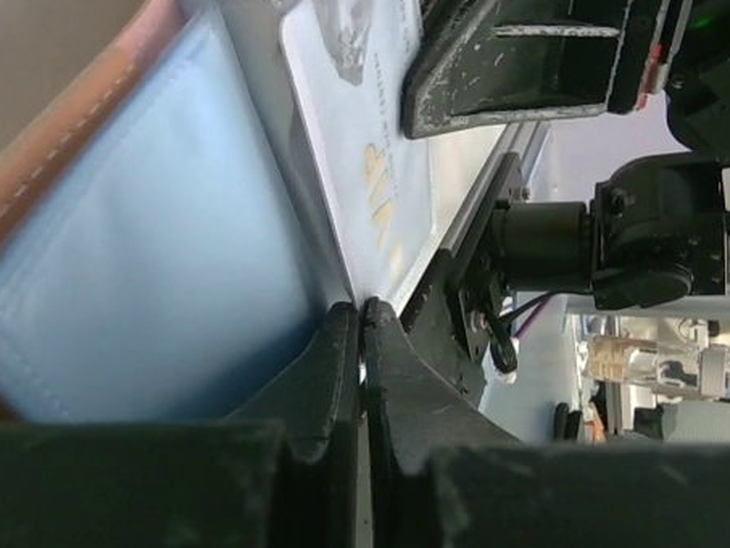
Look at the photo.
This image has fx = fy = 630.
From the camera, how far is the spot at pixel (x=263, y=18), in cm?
Its depth is about 9.4 cm.

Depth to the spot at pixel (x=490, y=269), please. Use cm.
The camera is 41.0 cm from the spot at pixel (x=490, y=269).

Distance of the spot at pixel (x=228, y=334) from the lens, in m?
The depth is 0.100 m.

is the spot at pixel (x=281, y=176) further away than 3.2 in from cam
Yes

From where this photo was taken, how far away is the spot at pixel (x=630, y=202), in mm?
About 386 mm from the camera.

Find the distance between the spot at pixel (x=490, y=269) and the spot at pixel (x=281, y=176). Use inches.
About 12.4 in apart.

